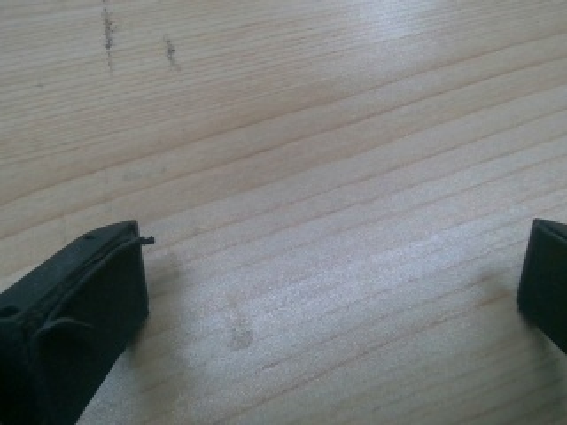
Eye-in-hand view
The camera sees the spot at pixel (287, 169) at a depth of 12 centimetres.
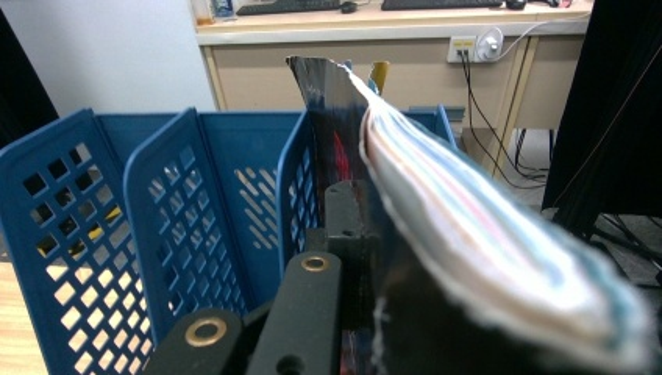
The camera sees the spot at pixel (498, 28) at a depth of 110 centimetres.
